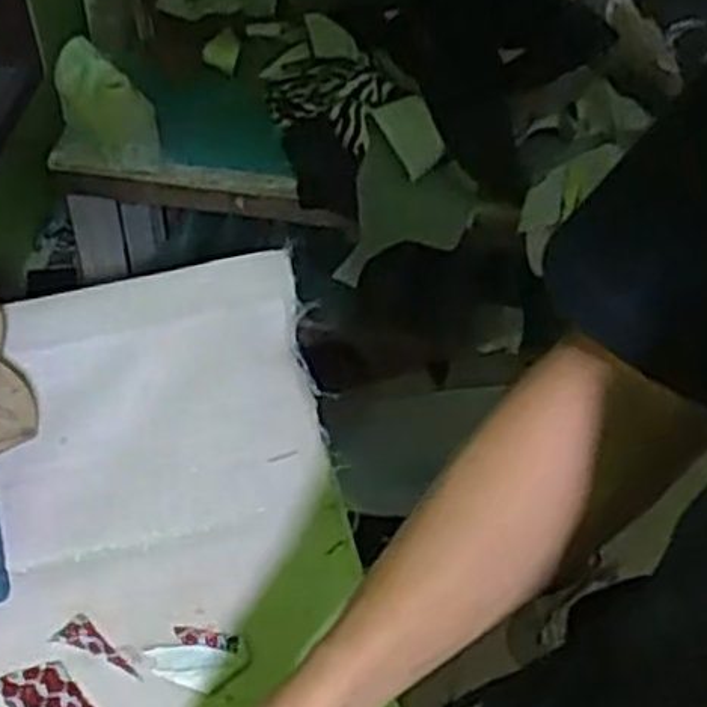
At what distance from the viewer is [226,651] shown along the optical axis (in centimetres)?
69.6

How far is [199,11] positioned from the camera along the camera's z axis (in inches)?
48.05

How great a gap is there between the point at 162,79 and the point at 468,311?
62.7 centimetres

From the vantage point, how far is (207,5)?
1.223 metres

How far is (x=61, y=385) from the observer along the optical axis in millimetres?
822

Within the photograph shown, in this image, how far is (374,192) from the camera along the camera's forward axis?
3.563 ft

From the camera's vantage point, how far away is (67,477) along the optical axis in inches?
30.57

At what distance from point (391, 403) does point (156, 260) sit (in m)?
0.477

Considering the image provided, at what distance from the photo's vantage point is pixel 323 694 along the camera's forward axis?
0.490 meters

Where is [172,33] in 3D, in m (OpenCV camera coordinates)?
(-0.206, -0.358, 1.194)

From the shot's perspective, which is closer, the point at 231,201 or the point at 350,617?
the point at 350,617

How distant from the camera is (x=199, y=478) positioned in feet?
2.586

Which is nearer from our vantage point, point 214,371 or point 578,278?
point 578,278

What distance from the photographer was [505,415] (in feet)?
1.525

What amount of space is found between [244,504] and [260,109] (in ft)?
1.750

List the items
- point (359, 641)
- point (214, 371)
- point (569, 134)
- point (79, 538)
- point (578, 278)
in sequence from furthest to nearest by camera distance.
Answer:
1. point (569, 134)
2. point (214, 371)
3. point (79, 538)
4. point (359, 641)
5. point (578, 278)

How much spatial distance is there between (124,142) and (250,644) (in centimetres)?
60.6

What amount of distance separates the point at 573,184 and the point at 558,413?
69.9 cm

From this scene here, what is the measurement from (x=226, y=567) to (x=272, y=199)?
1.737 feet

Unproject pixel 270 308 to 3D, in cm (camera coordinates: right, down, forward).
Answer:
(-7.1, -3.6, 87.5)

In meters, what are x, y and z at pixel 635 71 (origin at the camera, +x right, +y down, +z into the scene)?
(0.310, -0.313, 1.245)

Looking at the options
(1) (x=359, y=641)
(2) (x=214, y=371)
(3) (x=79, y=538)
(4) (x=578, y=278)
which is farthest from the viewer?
(2) (x=214, y=371)
